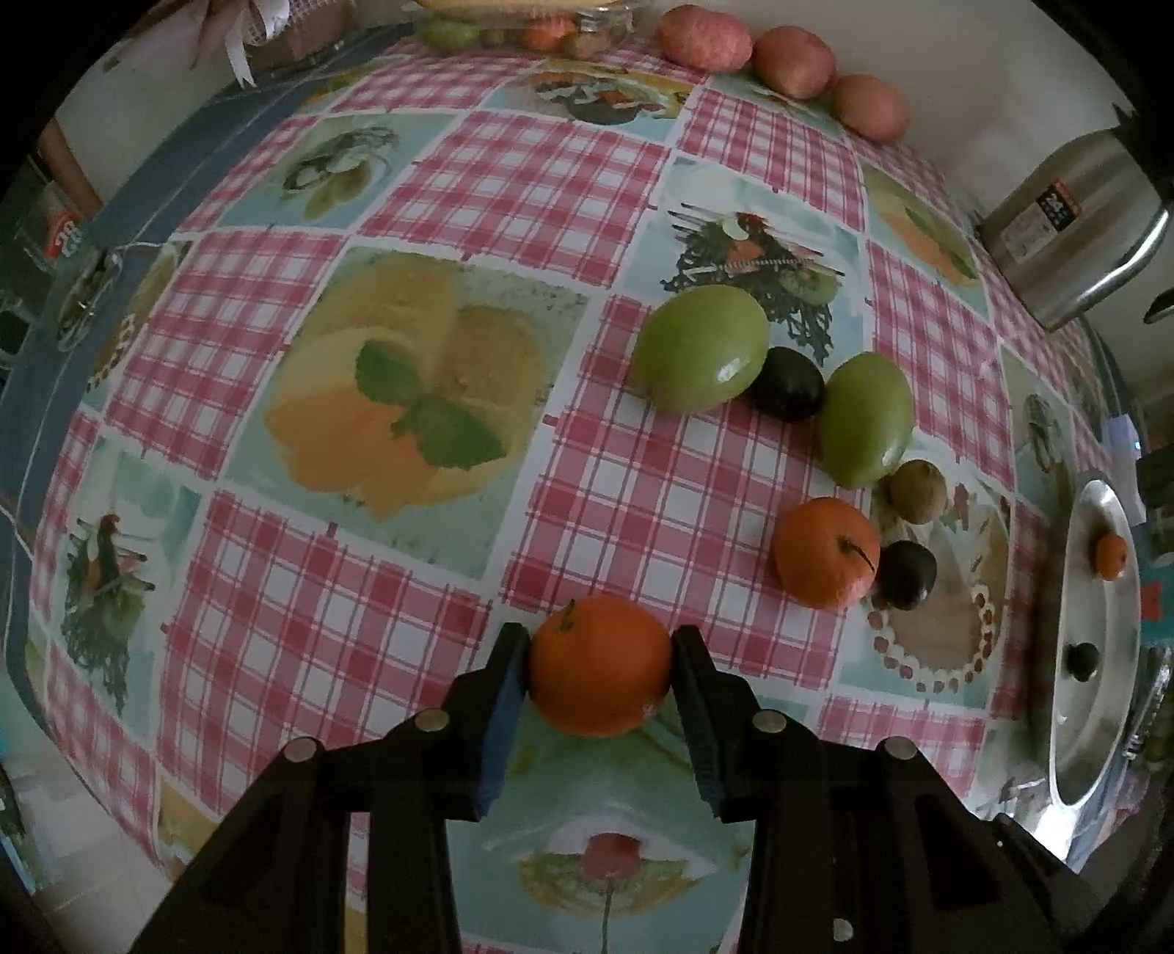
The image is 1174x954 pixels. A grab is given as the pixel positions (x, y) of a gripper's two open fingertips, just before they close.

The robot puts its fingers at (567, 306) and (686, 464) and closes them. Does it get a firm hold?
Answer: No

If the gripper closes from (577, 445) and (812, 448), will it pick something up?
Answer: No

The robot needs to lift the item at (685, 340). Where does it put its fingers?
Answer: [[649, 306], [737, 437]]

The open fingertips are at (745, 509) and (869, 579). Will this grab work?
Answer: Yes

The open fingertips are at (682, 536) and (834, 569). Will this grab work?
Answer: No

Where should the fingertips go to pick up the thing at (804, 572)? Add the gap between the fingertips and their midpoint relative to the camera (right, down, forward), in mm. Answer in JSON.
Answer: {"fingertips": [[794, 476], [821, 639]], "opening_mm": 59, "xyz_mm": [75, 14, 145]}

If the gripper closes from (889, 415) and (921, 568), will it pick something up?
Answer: No

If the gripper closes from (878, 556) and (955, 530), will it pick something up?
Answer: No

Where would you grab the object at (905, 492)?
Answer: [[853, 489], [952, 504]]

